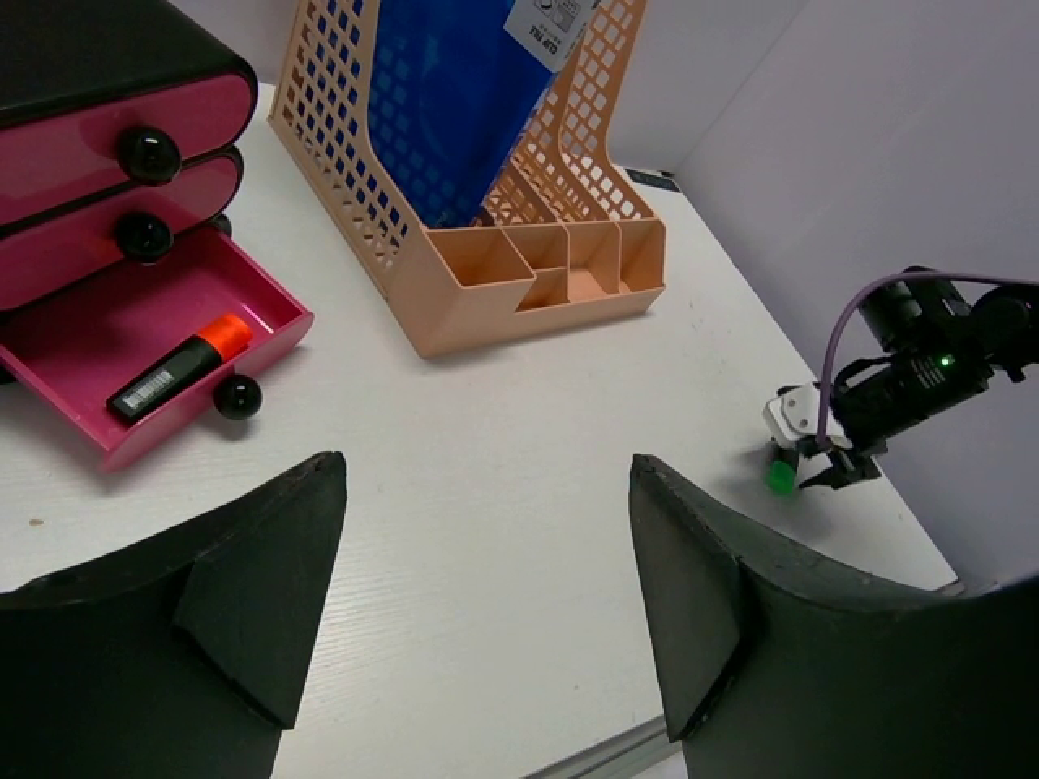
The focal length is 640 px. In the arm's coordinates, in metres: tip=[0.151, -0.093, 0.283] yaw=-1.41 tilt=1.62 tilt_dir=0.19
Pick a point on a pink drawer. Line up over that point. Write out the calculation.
Pink drawer: at (138, 309)
Going straight down, the gripper lands at: (255, 742)
Offset right in the picture ~ -0.149 m
Offset up in the picture ~ 0.247 m
Picture right, in the arm's axes = (cos(yaw), sin(yaw)) = (cos(-1.41), sin(-1.41)) = (0.160, -0.987)
Picture up, in the arm's axes = (-sin(yaw), cos(yaw)) = (0.987, 0.160)
Move = offset right * picture right + offset up * picture up = -0.149 * (0.160, -0.987) + 0.247 * (0.987, 0.160) = (0.220, 0.187) m
Target = tip + move = (0.151, -0.093) + (0.220, 0.187) = (0.371, 0.094) m
Length of the move = sqrt(0.220**2 + 0.187**2) = 0.289 m
Already lined up (within 0.02 m)? 0.289 >= 0.02, so no
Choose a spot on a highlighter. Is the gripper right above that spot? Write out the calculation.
Highlighter: at (224, 336)
Going straight down, the gripper lands at: (255, 742)
Offset right in the picture ~ -0.090 m
Offset up in the picture ~ 0.231 m
Picture right, in the arm's axes = (cos(yaw), sin(yaw)) = (cos(-1.41), sin(-1.41)) = (0.160, -0.987)
Picture up, in the arm's axes = (-sin(yaw), cos(yaw)) = (0.987, 0.160)
Move = offset right * picture right + offset up * picture up = -0.090 * (0.160, -0.987) + 0.231 * (0.987, 0.160) = (0.214, 0.126) m
Target = tip + move = (0.151, -0.093) + (0.214, 0.126) = (0.365, 0.033) m
Length of the move = sqrt(0.214**2 + 0.126**2) = 0.248 m
Lined up (within 0.02 m)? 0.248 >= 0.02, so no
